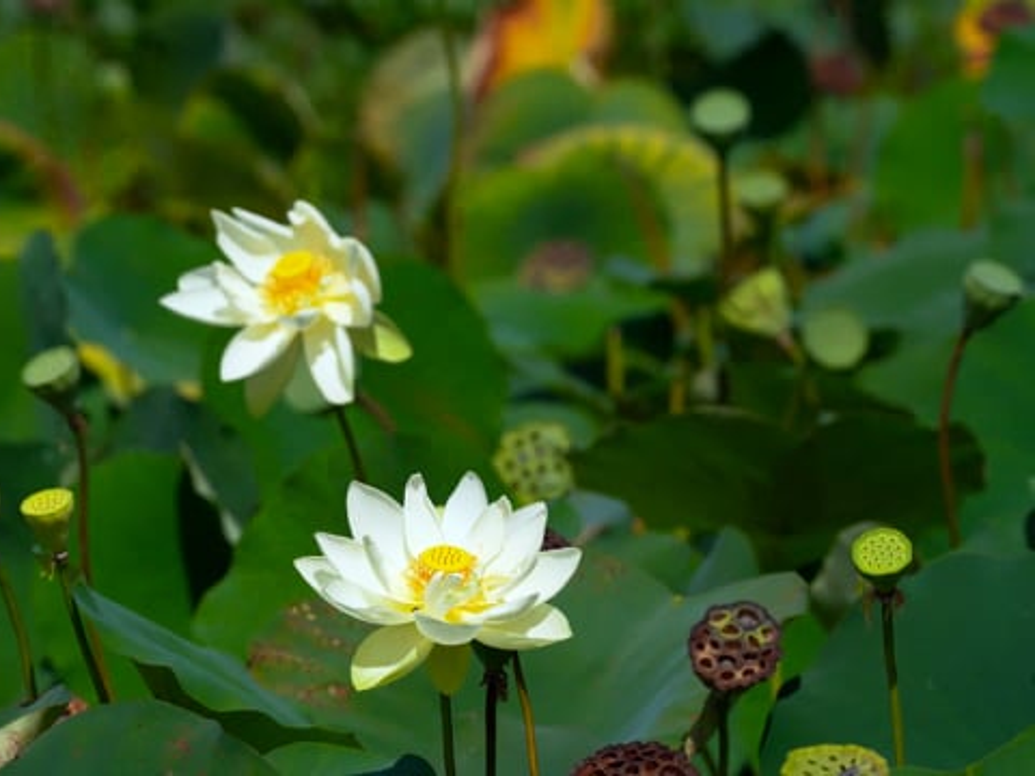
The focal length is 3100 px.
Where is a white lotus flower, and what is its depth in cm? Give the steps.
Pixel: (440, 576)
Opposite edges: (302, 576), (574, 572)
Size in pixels = sqrt((574 - 302)^2 + (576 - 572)^2) = 272 px
Actual size ≈ 19.9 cm
Depth = focal length * actual size / size in pixels = 3100 * 19.9 / 272 = 226.8 cm
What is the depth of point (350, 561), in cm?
227.3
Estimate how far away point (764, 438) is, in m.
2.993
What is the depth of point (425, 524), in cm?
232.4
